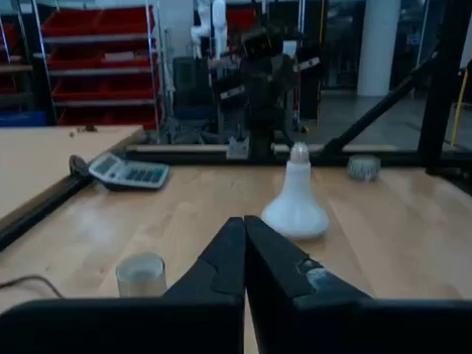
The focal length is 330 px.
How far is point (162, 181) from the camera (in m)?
0.648
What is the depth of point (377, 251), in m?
0.420
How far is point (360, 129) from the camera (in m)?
0.705
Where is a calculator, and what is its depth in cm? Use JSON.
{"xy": [123, 175], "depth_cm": 64.6}
